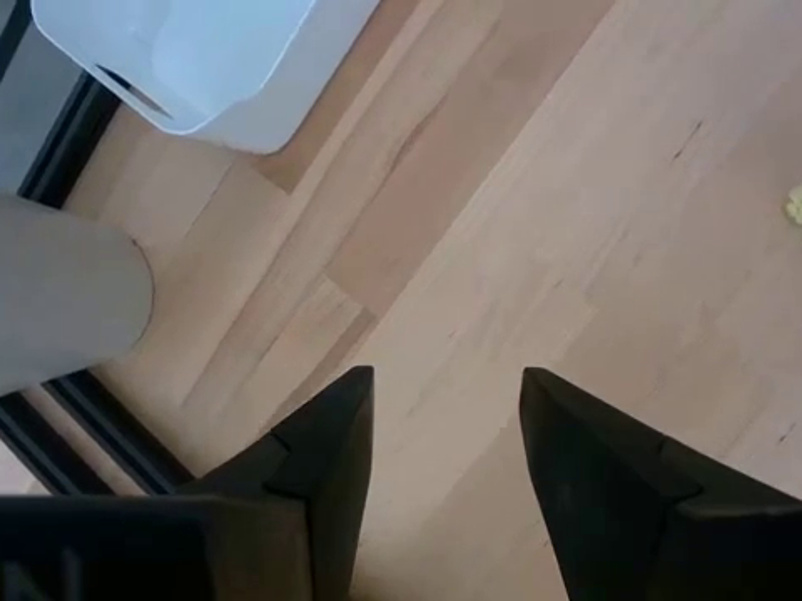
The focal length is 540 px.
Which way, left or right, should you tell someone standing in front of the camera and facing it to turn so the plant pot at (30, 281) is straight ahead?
right
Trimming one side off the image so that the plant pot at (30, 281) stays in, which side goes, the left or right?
right
